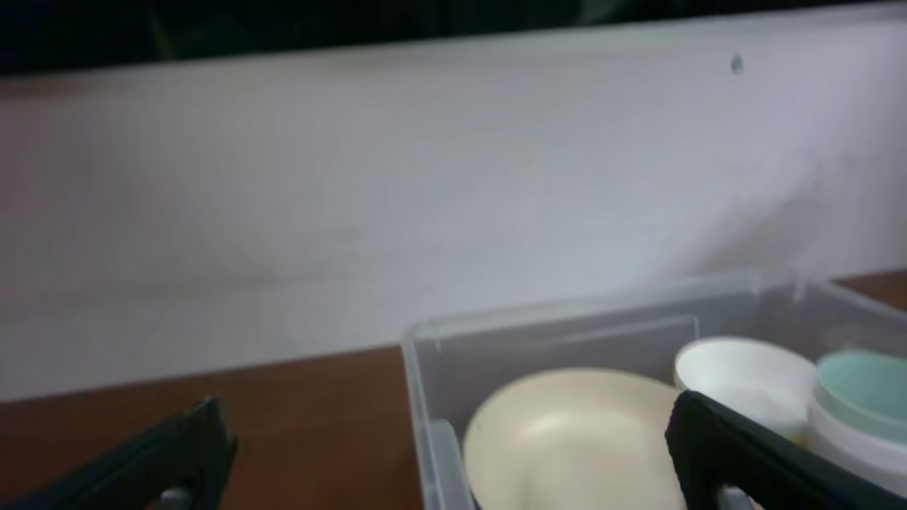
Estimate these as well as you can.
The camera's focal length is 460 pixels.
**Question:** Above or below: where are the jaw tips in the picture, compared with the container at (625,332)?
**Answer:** below

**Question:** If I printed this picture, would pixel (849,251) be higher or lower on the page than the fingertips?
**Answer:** higher

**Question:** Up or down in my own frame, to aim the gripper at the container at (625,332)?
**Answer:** down

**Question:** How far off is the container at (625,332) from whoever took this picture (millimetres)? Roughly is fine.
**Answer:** 445

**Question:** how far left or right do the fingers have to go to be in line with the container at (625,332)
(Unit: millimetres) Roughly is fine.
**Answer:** right 165

